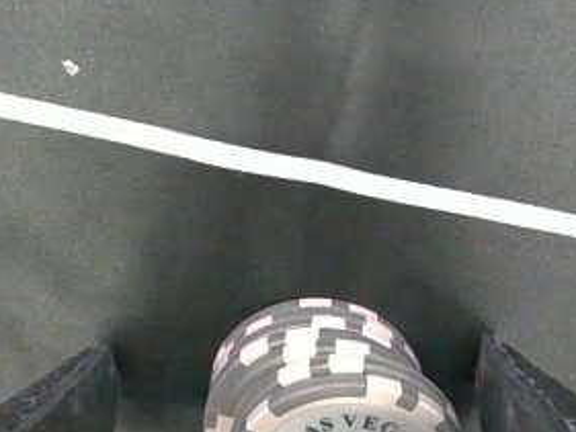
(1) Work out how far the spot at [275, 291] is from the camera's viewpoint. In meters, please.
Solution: 0.144 m
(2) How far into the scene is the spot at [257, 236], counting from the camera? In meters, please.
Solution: 0.139 m
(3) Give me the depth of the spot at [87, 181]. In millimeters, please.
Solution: 136 mm
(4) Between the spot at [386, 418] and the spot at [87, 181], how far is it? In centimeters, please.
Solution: 6.3 cm
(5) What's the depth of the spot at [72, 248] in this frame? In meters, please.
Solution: 0.142 m
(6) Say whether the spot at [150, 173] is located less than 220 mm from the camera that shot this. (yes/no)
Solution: yes
